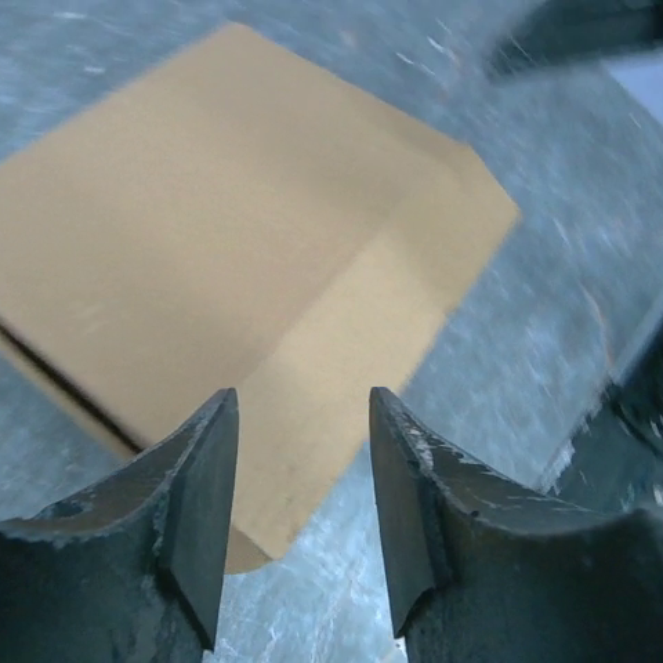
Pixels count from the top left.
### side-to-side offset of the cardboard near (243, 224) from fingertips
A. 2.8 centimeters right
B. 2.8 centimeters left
B. 2.8 centimeters left

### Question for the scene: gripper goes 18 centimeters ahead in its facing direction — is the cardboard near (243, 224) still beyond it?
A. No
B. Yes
A. No

